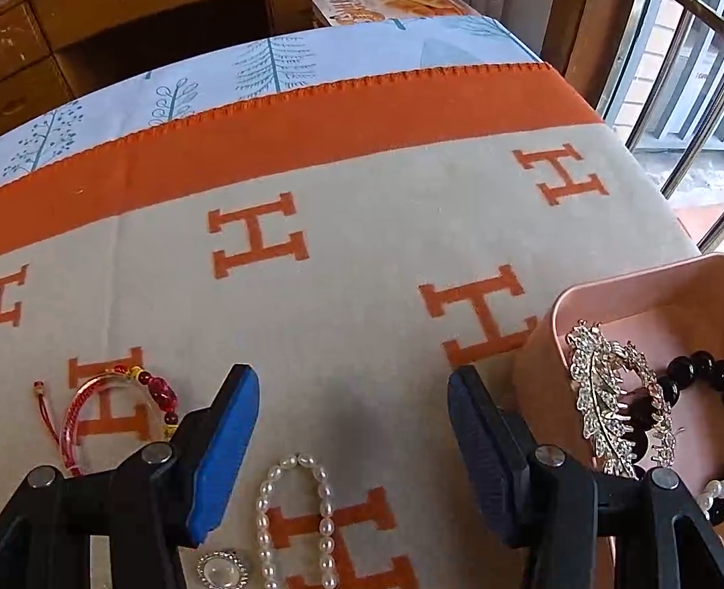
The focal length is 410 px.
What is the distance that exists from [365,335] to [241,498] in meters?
0.083

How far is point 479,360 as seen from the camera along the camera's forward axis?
0.540 feet

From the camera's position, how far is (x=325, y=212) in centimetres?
20.2

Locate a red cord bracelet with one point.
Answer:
[110, 406]

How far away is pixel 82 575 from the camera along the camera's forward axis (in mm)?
50

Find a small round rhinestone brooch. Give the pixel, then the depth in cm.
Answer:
(224, 572), 12.4 cm

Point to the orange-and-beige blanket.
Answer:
[351, 286]

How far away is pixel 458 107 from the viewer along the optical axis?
0.794ft

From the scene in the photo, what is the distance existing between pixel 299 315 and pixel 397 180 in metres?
0.090

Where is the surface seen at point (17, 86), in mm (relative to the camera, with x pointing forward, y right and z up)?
(613, -802, 471)

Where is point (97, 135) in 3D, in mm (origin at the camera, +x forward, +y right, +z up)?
(250, -201, 119)

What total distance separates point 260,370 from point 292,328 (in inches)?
0.90

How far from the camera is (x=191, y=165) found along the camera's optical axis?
8.76 inches

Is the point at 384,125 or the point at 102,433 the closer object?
the point at 102,433

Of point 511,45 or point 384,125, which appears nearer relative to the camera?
point 384,125

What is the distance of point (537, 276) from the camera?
0.182 m

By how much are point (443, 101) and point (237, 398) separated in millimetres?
226

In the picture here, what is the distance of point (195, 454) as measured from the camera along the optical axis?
0.079 metres

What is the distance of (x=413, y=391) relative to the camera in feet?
0.523

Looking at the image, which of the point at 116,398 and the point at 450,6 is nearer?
the point at 116,398

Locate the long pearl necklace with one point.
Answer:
(311,574)
